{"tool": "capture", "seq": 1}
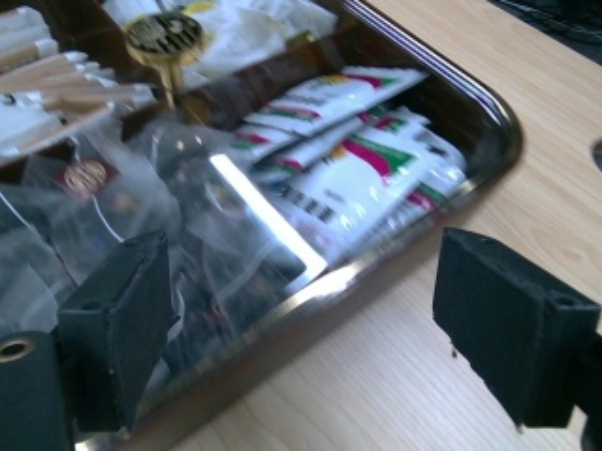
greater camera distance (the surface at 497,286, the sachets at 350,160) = the sachets at 350,160
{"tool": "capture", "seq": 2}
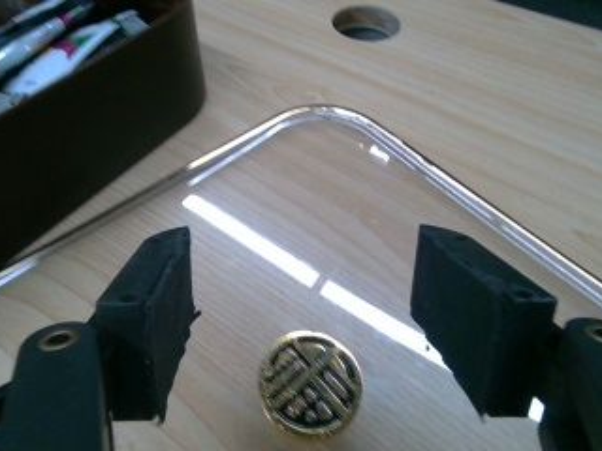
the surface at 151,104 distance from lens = 0.203 m
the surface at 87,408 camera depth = 0.049 m
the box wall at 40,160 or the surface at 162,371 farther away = the box wall at 40,160
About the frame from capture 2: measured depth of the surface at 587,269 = 0.194 m
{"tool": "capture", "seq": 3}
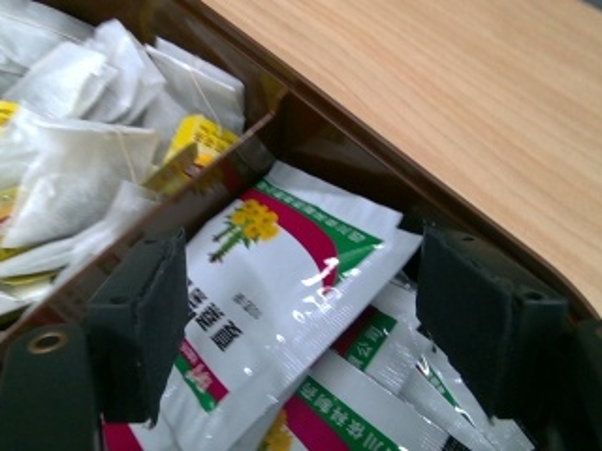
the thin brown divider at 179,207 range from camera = 0.123 m
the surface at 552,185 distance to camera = 0.193 m
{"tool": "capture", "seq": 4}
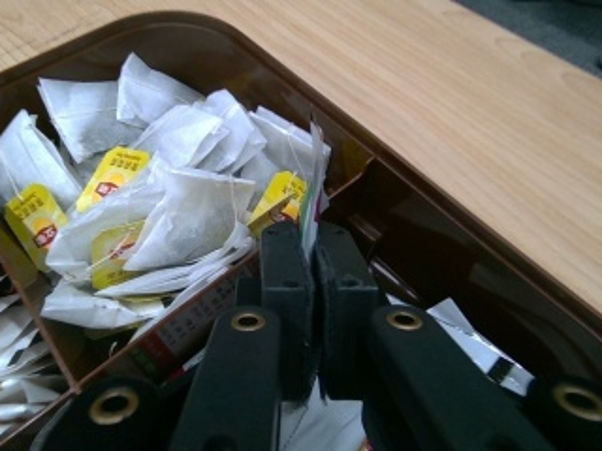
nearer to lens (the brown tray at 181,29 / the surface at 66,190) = the surface at 66,190
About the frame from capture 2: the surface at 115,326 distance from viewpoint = 0.066 m
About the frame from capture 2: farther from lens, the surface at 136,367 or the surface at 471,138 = the surface at 471,138
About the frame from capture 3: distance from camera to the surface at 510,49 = 0.224 m
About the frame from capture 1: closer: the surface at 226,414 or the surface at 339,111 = the surface at 226,414
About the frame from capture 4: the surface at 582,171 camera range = 0.235 m
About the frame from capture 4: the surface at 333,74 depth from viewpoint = 0.261 m
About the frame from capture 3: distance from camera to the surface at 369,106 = 0.202 m
